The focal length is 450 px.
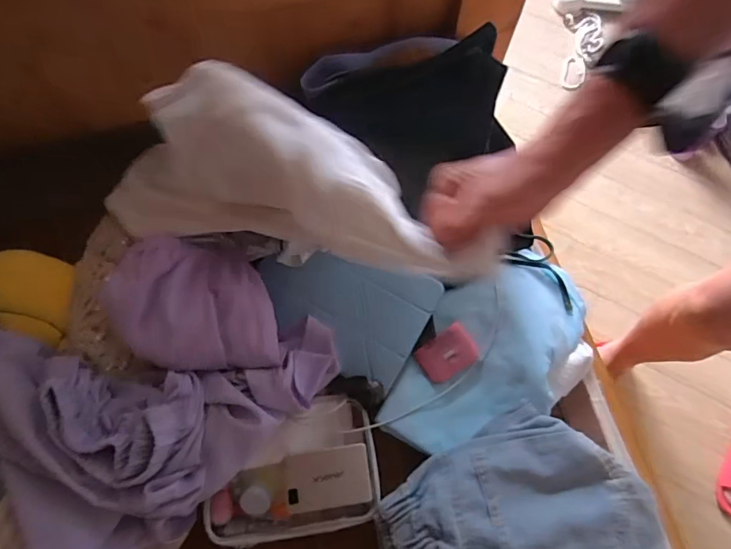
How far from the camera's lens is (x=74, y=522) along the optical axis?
53.6 cm

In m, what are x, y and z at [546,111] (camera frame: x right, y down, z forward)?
(0.523, -0.472, 1.306)

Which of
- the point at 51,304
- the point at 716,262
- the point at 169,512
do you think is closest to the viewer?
the point at 169,512

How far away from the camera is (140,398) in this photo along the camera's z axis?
0.589 m

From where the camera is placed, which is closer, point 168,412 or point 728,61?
point 728,61

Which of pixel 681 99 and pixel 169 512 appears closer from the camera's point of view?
pixel 681 99

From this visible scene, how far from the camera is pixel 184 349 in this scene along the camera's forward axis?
573 mm

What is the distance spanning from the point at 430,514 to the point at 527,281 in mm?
331

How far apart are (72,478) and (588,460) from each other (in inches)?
23.63

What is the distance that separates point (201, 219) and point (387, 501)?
0.416m

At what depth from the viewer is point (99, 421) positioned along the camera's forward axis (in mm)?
566

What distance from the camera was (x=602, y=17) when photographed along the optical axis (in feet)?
4.516

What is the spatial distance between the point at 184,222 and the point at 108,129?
0.263 m

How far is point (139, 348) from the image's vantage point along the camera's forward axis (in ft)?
1.868

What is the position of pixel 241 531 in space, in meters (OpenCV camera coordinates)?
(-0.154, 0.320, 0.562)

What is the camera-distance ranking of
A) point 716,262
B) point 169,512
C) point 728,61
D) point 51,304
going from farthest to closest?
point 716,262 → point 51,304 → point 169,512 → point 728,61

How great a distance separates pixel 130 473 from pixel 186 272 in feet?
0.815

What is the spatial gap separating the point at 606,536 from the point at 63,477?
62.3cm

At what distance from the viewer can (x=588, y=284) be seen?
44.52 inches

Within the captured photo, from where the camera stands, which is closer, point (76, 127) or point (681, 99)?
point (681, 99)

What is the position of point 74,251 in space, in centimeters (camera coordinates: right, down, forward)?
(-53.9, -4.2, 84.4)

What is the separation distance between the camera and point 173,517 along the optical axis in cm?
54.2

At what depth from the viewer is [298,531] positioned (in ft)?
1.838
